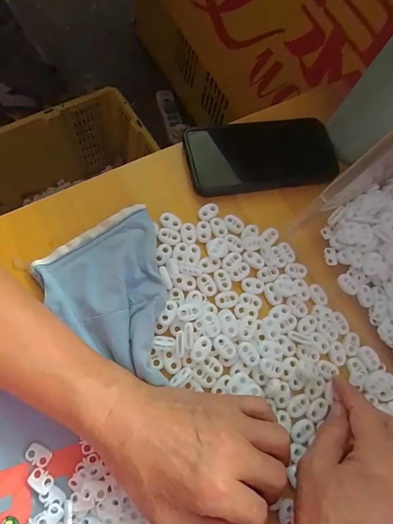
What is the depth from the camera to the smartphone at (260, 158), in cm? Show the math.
Opposite edges: (187, 164), (334, 146)
True size across the view ≈ 15.8 cm
Size in pixels = sqrt((334 - 187)^2 + (164 - 146)^2) = 148 px
Focal length ≈ 320 px
Depth = focal length * true size / size in pixels = 320 * 15.8 / 148 = 34.2 cm
